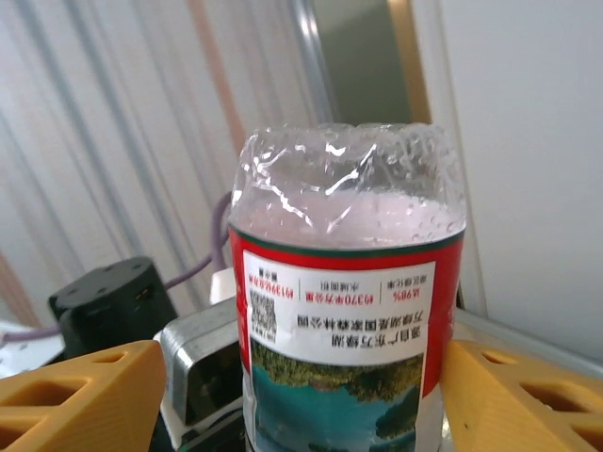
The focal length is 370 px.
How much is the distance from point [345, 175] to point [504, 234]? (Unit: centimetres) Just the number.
78.7
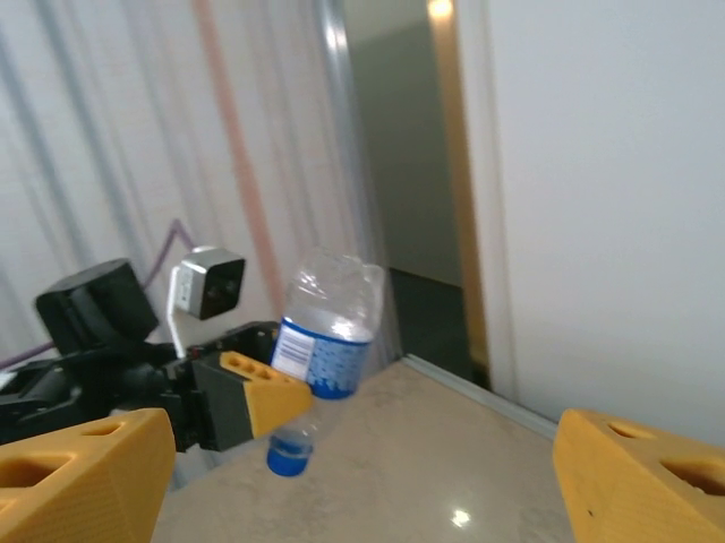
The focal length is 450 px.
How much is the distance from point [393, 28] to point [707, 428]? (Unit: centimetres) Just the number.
270.7
